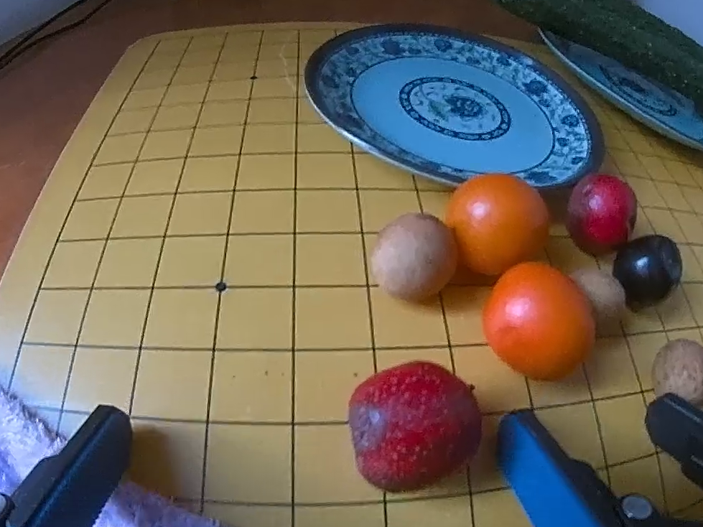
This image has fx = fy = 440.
Prompt: The blue-and-white patterned plate at (445,105) is the goal: which vertical direction on screen gets the small tan fruit at (413,253) there?
Response: up

Prompt: Considering only the image's vertical axis, to reach the small tan fruit at (413,253), which way does the red fruit at (413,418) need to move?
Response: up

Prompt: Which is it for the blue-and-white patterned plate at (445,105) to reach the small tan fruit at (413,253): farther from the camera, or closer to it?
Response: closer

